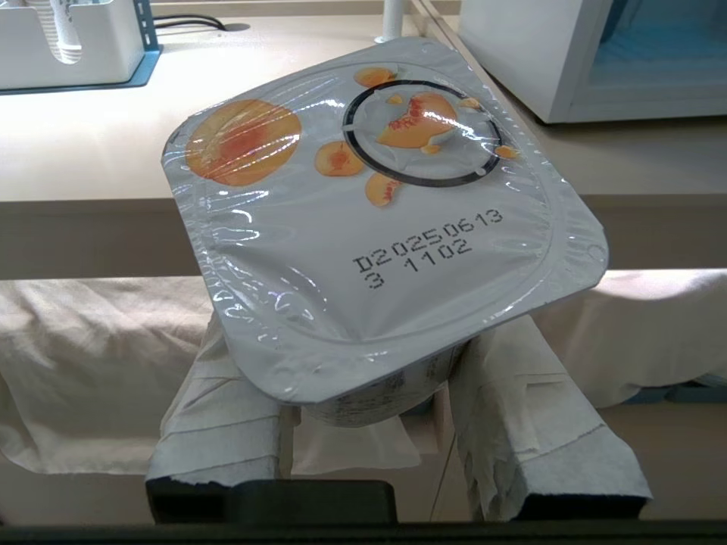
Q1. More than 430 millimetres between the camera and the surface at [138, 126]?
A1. yep

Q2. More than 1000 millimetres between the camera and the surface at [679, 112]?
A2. nope

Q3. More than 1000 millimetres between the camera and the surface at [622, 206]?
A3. nope

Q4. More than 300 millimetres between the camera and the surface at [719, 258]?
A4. yep

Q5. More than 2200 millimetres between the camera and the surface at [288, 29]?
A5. nope

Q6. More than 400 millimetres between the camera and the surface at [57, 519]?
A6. yep

